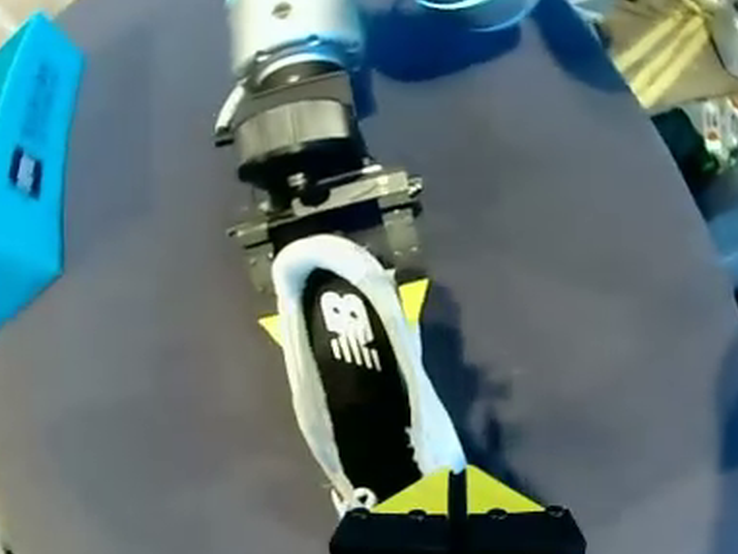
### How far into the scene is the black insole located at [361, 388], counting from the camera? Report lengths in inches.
10.4

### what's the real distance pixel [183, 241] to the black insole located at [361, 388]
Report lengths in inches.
8.6

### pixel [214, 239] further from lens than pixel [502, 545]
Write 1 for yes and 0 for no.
1

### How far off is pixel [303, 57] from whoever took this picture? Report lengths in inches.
9.0

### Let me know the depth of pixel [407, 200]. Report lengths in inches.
10.1

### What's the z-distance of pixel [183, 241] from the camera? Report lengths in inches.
13.9

